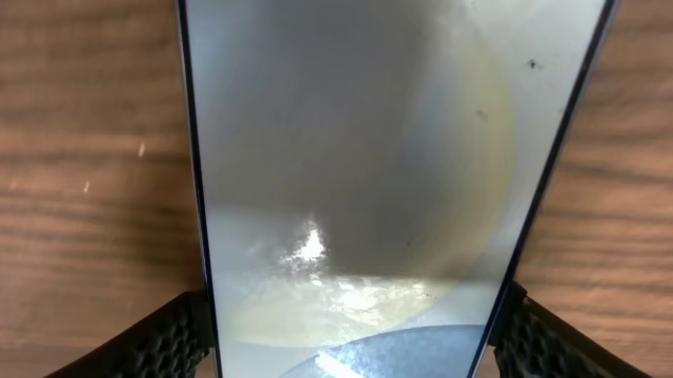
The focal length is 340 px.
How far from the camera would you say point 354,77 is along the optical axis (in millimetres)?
71

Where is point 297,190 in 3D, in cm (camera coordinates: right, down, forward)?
(-1.0, 0.0, 8.2)

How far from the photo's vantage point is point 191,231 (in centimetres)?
9.1

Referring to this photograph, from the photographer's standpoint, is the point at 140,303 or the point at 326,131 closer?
the point at 326,131

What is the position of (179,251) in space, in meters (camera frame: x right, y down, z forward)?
(-0.044, 0.017, 0.094)

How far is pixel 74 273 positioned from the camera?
0.323 feet

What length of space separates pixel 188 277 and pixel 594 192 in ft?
0.356

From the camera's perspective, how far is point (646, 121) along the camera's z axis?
74mm

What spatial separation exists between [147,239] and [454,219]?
8.1 cm

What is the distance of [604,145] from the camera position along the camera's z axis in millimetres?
77

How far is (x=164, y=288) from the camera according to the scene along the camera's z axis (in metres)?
0.099

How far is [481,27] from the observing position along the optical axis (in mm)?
66

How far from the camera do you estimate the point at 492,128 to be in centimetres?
7.5

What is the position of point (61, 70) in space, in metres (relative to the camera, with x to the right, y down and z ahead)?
(-0.061, -0.026, 0.074)

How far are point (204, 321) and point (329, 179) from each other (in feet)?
0.168

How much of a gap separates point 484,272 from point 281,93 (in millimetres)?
68

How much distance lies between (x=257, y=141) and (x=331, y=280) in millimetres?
42

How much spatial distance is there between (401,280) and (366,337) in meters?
0.023

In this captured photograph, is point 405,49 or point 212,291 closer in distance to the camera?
point 405,49

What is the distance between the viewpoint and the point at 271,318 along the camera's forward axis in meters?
0.099

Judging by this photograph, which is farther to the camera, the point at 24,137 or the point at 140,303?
the point at 140,303
